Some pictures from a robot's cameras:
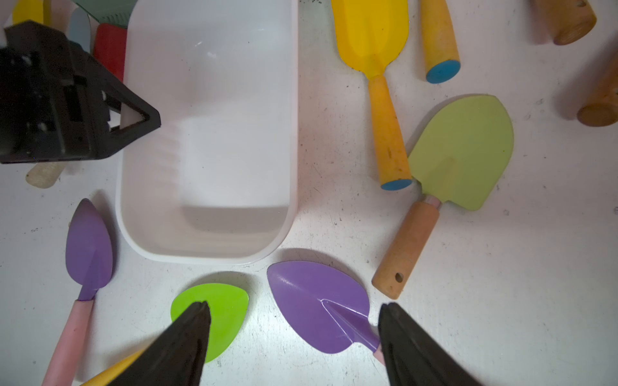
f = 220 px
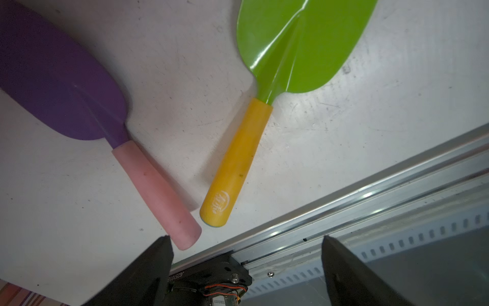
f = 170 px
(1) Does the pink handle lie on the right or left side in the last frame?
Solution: left
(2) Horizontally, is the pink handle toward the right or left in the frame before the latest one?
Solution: left
